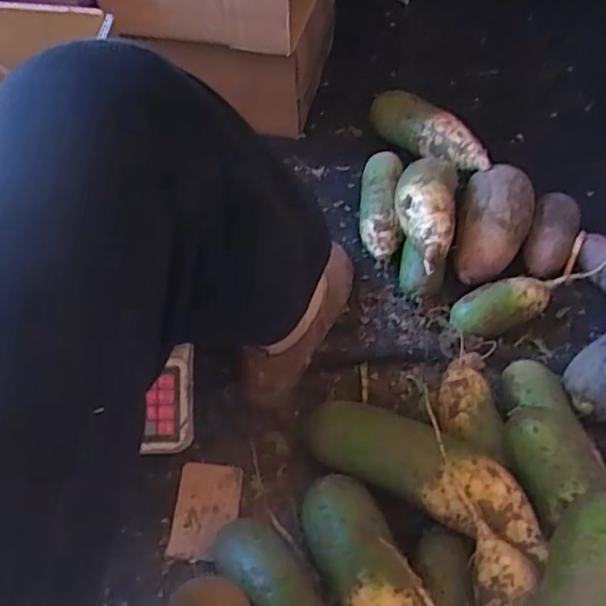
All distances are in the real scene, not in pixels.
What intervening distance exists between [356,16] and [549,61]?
36.4cm

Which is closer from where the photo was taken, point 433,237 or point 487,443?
point 487,443

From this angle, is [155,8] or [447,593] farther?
[155,8]

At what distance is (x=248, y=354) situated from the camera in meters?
0.613

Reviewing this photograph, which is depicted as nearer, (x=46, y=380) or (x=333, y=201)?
(x=46, y=380)

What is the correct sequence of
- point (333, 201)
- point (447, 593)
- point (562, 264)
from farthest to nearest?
point (333, 201)
point (562, 264)
point (447, 593)

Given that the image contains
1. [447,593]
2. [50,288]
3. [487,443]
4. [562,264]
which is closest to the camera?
[50,288]

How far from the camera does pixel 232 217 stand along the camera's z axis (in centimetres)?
33.4

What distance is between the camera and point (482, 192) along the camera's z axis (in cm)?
74.6

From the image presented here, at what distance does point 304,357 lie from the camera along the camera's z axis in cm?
65.6

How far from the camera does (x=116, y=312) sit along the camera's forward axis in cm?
28.9

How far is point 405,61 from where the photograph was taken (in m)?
0.989

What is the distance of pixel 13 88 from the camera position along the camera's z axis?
0.895ft

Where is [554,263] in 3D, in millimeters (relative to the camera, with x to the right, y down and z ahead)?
(298, -47, 730)

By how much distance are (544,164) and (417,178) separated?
25.4 cm

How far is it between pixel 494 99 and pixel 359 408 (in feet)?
2.016

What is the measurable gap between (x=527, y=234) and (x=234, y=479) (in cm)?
43.8

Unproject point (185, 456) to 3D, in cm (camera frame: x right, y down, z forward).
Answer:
(-12.3, 16.1, 64.3)

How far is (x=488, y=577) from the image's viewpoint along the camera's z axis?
477 millimetres

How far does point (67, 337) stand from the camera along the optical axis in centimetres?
28.7

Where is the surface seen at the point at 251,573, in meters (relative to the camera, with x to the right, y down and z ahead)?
(-0.042, 0.224, 0.511)

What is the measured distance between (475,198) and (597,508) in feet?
1.339

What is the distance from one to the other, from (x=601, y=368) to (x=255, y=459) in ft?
1.179
